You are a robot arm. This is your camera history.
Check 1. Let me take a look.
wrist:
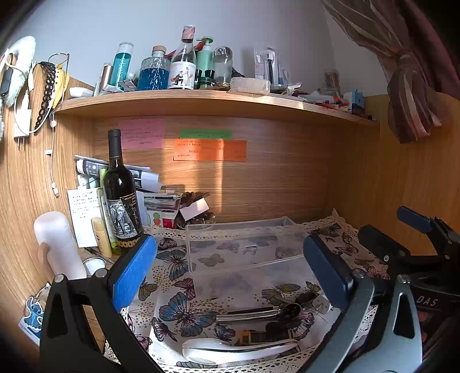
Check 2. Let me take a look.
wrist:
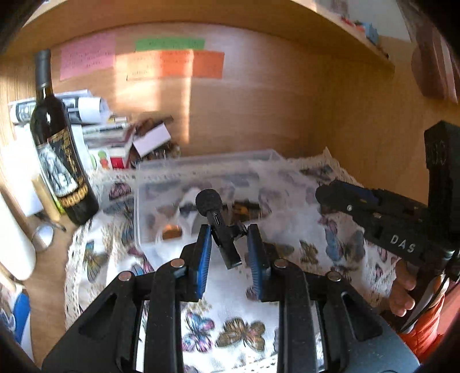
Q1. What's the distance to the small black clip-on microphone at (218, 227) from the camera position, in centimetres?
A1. Roughly 12.1 centimetres

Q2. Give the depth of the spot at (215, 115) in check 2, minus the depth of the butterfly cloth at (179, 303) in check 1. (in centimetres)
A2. 15.2 centimetres

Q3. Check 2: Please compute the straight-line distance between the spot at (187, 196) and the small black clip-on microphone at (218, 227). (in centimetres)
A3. Roughly 17.2 centimetres

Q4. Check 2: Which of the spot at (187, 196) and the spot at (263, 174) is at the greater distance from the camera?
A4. The spot at (263, 174)

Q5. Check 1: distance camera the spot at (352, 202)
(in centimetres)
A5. Roughly 44.1 centimetres

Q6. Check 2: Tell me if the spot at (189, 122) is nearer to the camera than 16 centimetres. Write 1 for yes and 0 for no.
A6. 0

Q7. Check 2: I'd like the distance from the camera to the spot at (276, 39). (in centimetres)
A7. Roughly 29.6 centimetres

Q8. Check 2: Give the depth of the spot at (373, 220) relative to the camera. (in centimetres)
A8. Roughly 8.5 centimetres

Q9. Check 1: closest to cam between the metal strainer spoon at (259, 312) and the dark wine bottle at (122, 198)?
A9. The metal strainer spoon

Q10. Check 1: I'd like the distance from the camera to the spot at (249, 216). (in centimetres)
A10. Roughly 55.5 centimetres

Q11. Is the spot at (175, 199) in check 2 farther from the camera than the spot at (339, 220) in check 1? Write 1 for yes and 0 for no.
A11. 0

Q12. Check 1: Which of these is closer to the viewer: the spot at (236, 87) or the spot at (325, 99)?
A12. The spot at (236, 87)

